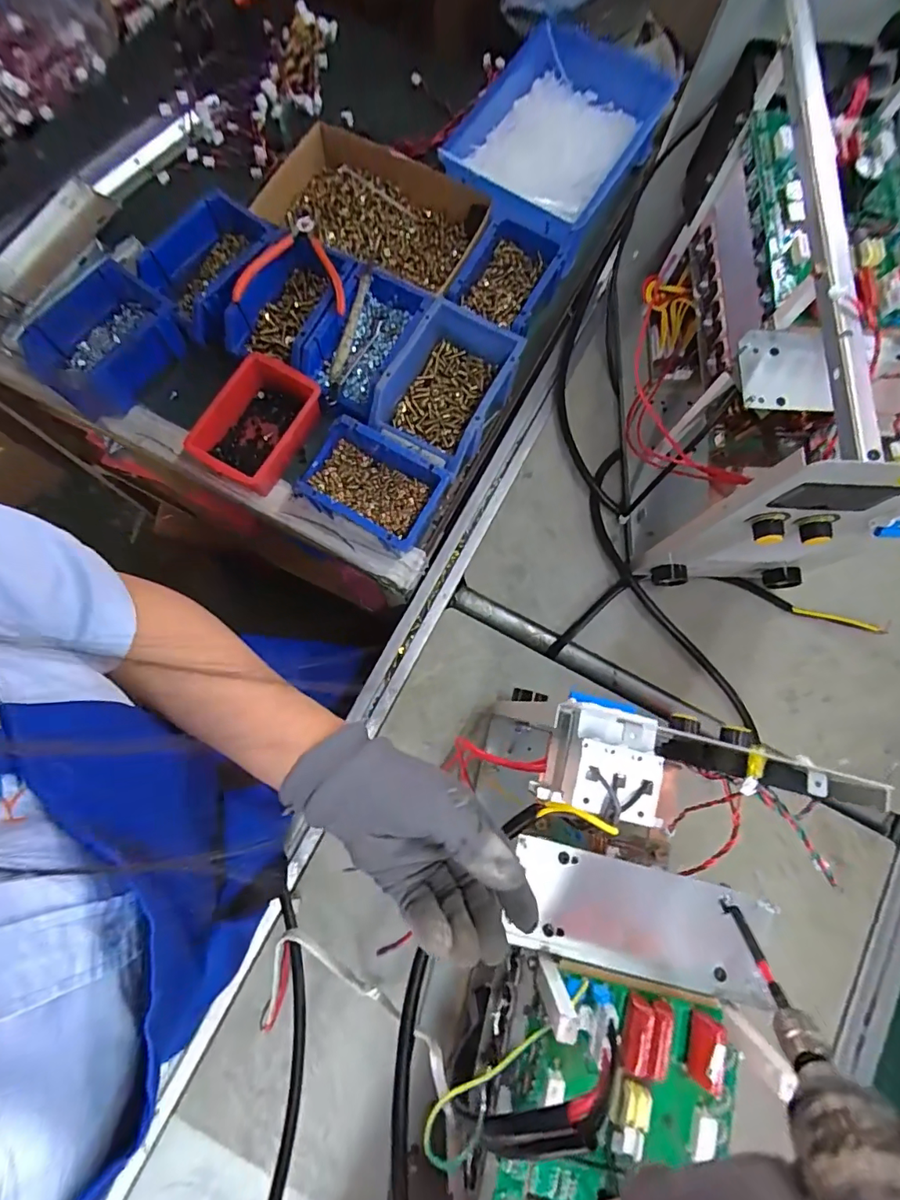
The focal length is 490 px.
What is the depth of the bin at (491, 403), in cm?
58.5
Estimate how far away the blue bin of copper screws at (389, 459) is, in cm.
56.3
